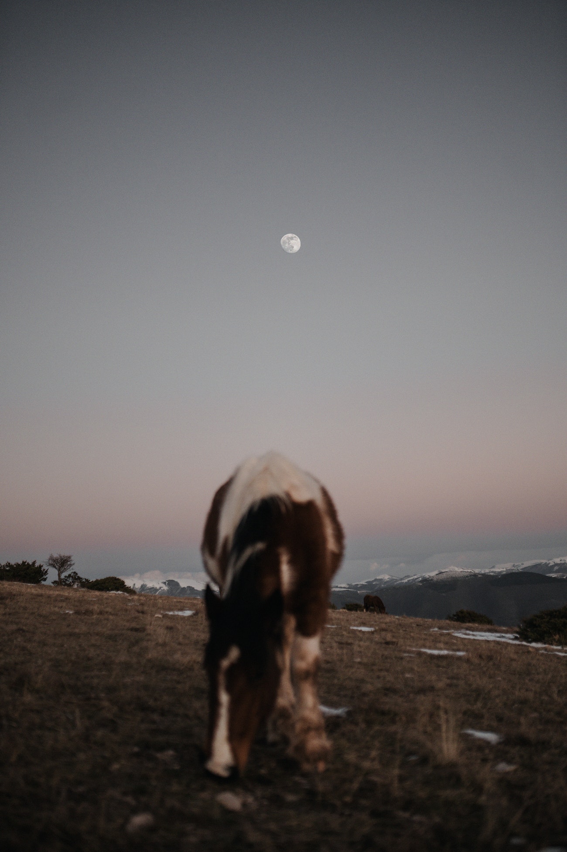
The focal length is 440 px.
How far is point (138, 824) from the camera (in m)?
2.688
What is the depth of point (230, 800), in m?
2.992
